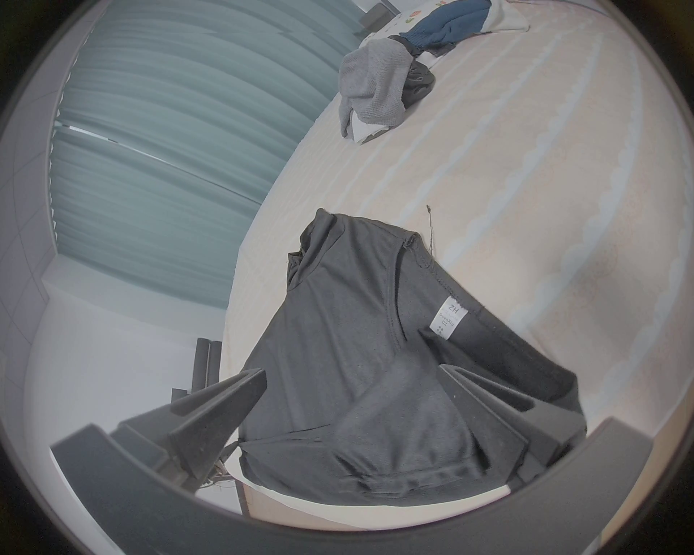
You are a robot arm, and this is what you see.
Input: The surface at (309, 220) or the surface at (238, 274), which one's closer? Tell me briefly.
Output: The surface at (309, 220) is in front.
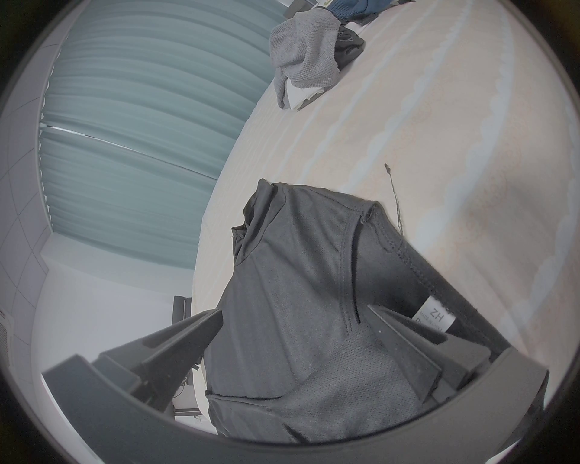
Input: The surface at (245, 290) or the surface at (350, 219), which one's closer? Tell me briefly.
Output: The surface at (350, 219) is in front.
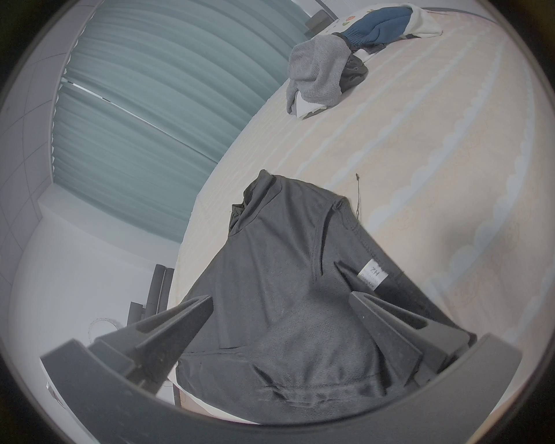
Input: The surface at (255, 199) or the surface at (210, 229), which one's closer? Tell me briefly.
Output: The surface at (255, 199) is in front.
